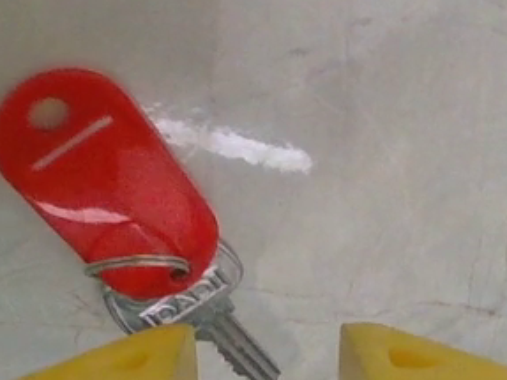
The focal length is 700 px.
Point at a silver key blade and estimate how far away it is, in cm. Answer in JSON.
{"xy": [223, 331], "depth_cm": 14.1}
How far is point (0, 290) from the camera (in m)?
0.118
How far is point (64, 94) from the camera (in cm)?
10.2
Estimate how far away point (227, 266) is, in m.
0.133
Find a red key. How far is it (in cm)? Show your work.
Position in the image: (78, 147)
Edges: (56, 230), (158, 135)
Span in pixels = √((158 − 56)² + (230 − 135)²) = 139 px
Actual span ≈ 2.2 cm
Depth = focal length × actual span / span in pixels = 700 × 2.2 / 139 = 11.1 cm
